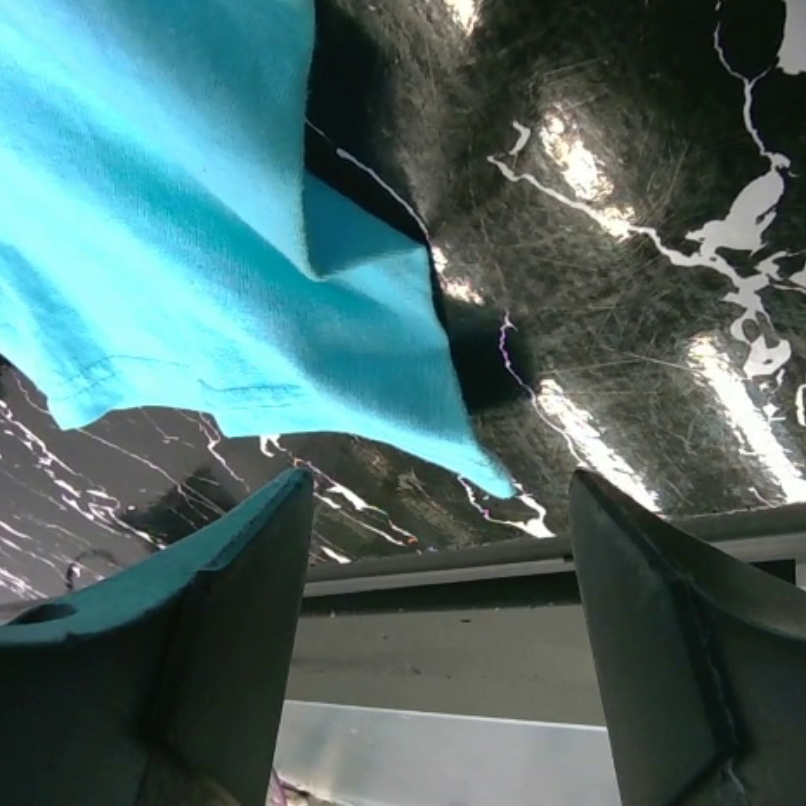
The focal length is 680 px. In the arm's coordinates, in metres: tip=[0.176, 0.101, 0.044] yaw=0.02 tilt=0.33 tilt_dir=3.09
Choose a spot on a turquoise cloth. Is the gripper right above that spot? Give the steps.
Turquoise cloth: at (103, 195)
Where the gripper would land: (488, 366)
Error right in the image ≈ -0.090 m
Error up in the image ≈ 0.041 m
Image right, in the arm's axes = (cos(yaw), sin(yaw)) = (cos(0.02), sin(0.02)) = (1.000, 0.020)
Image up, in the arm's axes = (-sin(yaw), cos(yaw)) = (-0.020, 1.000)
Move = error right × image right + error up × image up = -0.090 × (1.000, 0.020) + 0.041 × (-0.020, 1.000) = (-0.091, 0.039) m
New position = tip + move = (0.176, 0.101) + (-0.091, 0.039) = (0.085, 0.140) m
Length of the move = √((-0.091)² + 0.039²) = 0.099 m
Lined up (within 0.02 m)? 0.099 ≥ 0.02, so no
